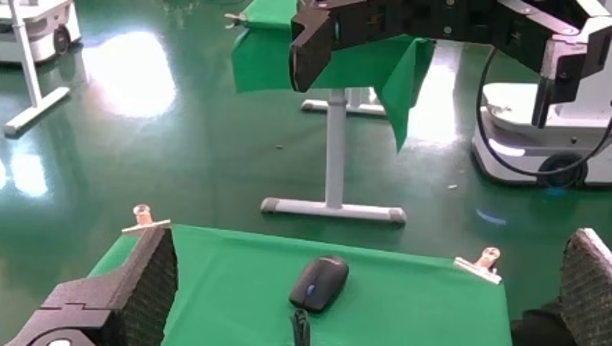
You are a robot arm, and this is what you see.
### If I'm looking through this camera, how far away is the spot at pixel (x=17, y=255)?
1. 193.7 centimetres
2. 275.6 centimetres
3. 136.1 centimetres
1

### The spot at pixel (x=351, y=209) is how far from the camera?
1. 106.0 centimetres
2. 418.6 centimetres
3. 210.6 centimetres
3

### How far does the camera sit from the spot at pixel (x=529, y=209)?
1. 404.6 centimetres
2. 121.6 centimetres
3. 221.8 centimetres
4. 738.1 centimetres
3

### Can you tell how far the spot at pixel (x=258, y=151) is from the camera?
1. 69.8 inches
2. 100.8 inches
2

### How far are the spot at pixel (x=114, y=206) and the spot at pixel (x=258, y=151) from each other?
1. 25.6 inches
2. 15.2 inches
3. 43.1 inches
1

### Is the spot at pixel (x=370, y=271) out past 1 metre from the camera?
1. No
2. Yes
1

